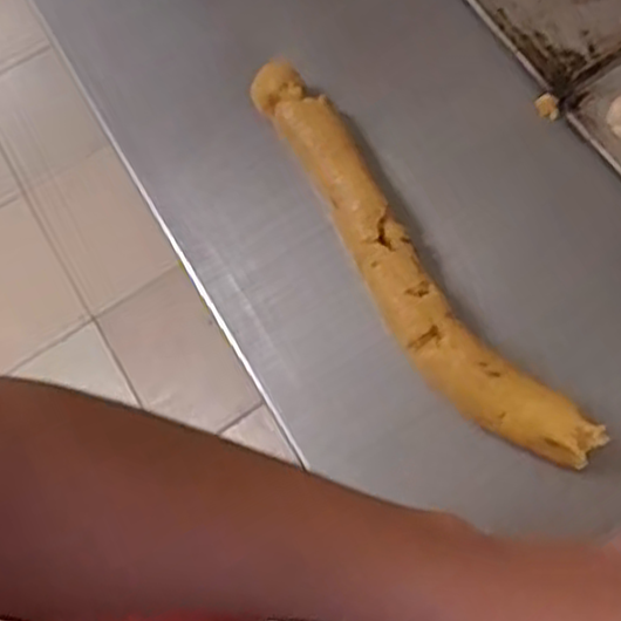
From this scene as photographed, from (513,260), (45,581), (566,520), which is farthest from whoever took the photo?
(513,260)

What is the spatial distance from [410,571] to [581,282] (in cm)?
22.8

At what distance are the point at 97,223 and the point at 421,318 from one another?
1331 mm

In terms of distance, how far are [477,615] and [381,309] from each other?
19.7cm

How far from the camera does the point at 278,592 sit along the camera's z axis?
0.37 m

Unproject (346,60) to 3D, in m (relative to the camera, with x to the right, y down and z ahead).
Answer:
(0.027, -0.186, 0.623)

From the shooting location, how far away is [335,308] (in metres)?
0.55

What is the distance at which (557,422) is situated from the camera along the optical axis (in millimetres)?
465

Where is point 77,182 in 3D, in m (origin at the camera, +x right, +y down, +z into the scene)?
(-0.432, -0.247, 1.686)

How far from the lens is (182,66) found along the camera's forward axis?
70.8 centimetres

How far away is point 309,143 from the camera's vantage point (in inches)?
22.67

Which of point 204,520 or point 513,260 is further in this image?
point 513,260

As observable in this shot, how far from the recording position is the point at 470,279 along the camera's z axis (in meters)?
0.54

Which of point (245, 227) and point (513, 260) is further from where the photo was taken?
point (245, 227)

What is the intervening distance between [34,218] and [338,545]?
148.2 cm

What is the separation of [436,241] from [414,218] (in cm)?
2.2

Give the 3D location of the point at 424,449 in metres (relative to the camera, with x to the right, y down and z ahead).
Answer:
(0.070, 0.083, 0.517)

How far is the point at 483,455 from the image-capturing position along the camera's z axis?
50.4 cm

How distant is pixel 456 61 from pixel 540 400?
26.2cm

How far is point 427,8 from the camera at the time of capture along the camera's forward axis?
60.9 centimetres

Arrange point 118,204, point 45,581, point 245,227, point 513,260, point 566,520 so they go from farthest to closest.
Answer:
point 118,204 > point 245,227 > point 513,260 > point 566,520 > point 45,581

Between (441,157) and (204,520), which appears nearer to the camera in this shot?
(204,520)

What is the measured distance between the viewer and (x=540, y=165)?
21.90 inches
